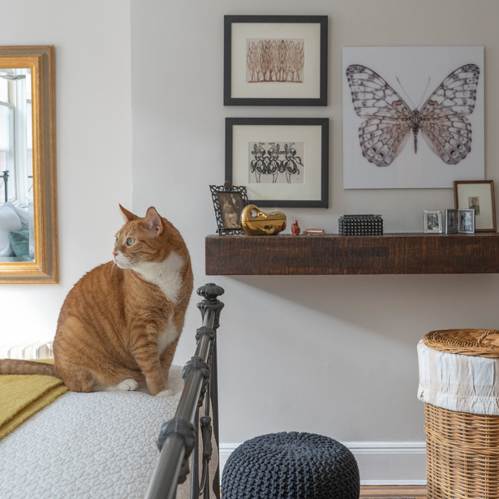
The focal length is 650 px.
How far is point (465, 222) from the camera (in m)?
2.596
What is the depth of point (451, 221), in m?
2.596
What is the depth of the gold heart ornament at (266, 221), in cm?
248.6
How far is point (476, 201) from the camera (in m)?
2.695
